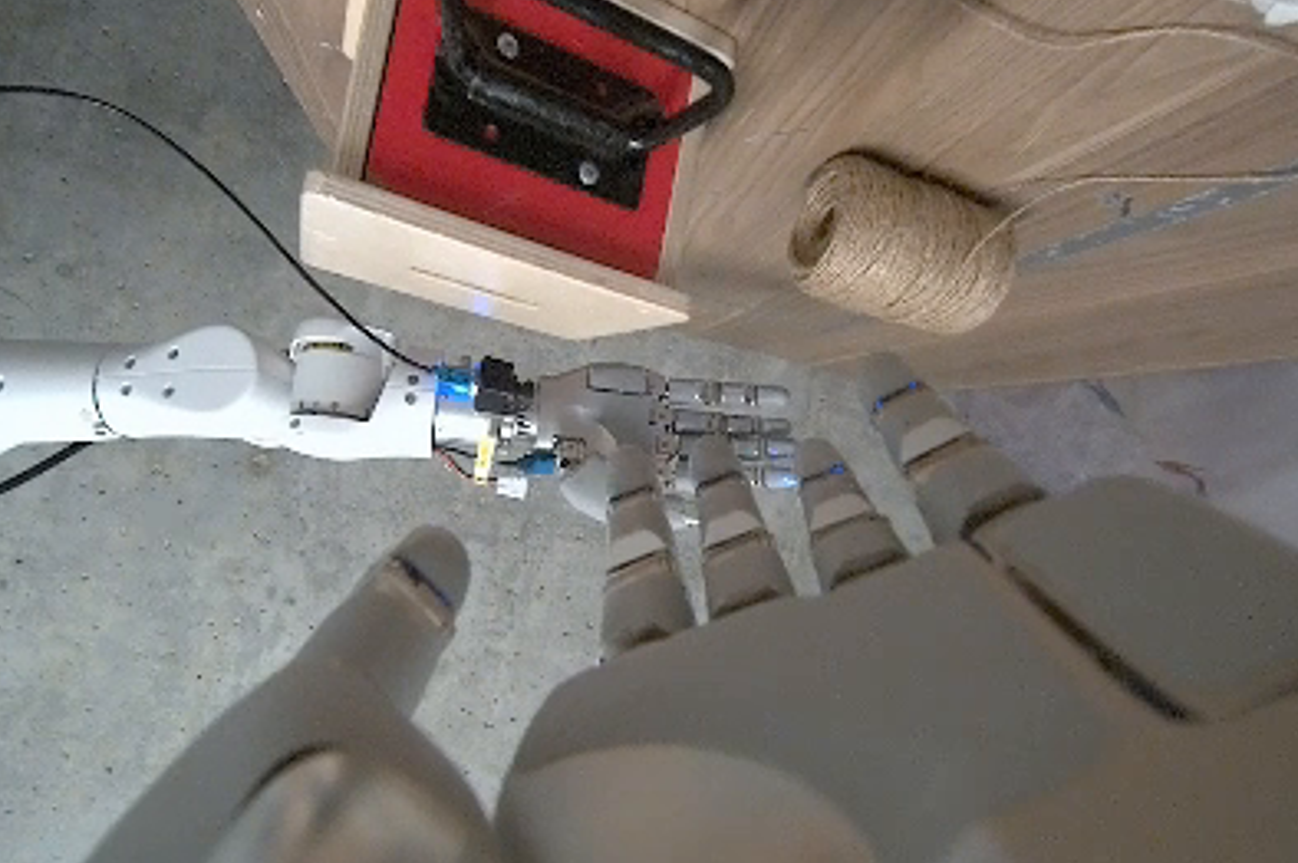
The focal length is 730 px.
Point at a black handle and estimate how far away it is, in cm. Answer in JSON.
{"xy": [508, 93], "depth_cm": 27.1}
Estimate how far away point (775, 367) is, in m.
1.070
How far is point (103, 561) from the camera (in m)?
0.885
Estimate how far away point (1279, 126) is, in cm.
28.9
